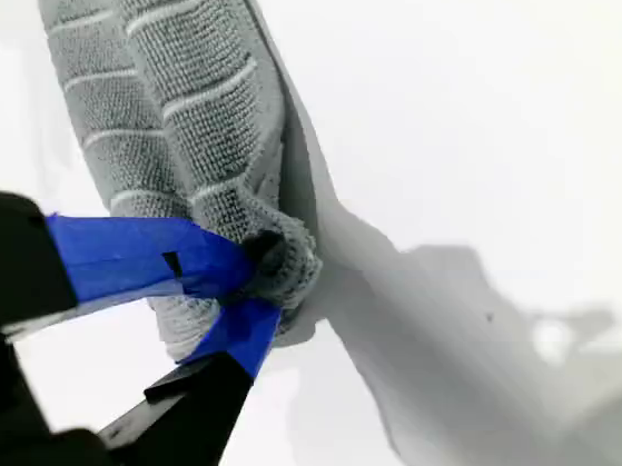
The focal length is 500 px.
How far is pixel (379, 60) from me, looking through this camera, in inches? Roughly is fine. 5 in
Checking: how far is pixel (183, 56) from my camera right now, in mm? 138 mm
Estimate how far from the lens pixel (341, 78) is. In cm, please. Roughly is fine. 15 cm
